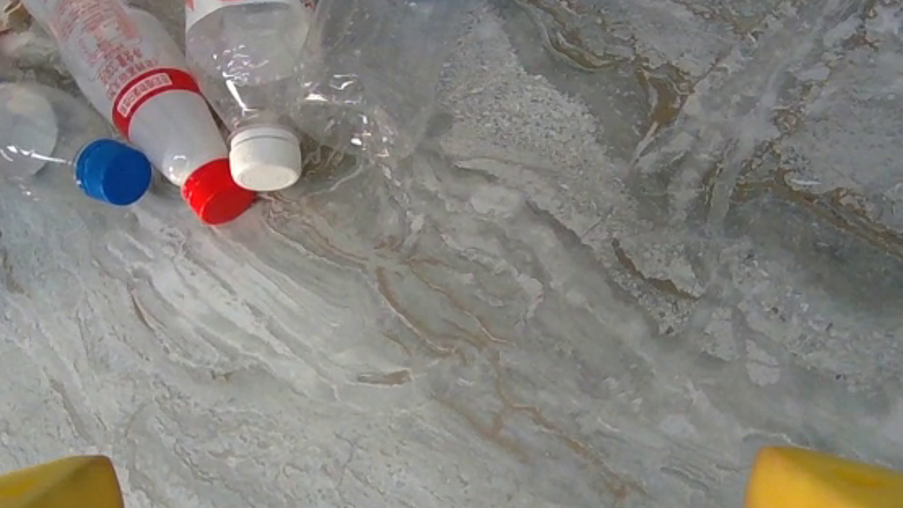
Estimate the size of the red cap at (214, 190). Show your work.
Physical size ≈ 3.0 cm
Endpoints: (198, 170), (236, 217)
Size in the image = √((236 − 198)² + (217 − 170)²) = 60 px
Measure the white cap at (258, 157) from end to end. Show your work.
Physical size ≈ 3.1 cm
Endpoints: (230, 157), (300, 157)
Size in the image = 300 − 230 = 70 px
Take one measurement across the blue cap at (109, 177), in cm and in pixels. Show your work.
Physical size ≈ 2.9 cm
Endpoints: (99, 199), (126, 145)
Size in the image = √((126 − 99)² + (199 − 145)²) = 60 px
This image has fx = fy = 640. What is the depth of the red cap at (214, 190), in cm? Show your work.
Depth = focal length × physical size / size in the image = 640 × 3.0 / 60 = 32.0 cm
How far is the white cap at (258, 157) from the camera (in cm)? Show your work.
Depth = focal length × physical size / size in the image = 640 × 3.1 / 70 = 28.3 cm
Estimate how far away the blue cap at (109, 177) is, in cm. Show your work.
Depth = focal length × physical size / size in the image = 640 × 2.9 / 60 = 30.9 cm
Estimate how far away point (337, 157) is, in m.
0.318
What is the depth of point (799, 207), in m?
0.248
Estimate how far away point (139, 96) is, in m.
0.308
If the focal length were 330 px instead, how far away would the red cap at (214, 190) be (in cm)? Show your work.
Depth = focal length × physical size / size in the image = 330 × 3.0 / 60 = 16.5 cm
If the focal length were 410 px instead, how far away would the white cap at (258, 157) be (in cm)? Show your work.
Depth = focal length × physical size / size in the image = 410 × 3.1 / 70 = 18.2 cm
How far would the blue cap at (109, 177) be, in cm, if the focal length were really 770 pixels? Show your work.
Depth = focal length × physical size / size in the image = 770 × 2.9 / 60 = 37.2 cm
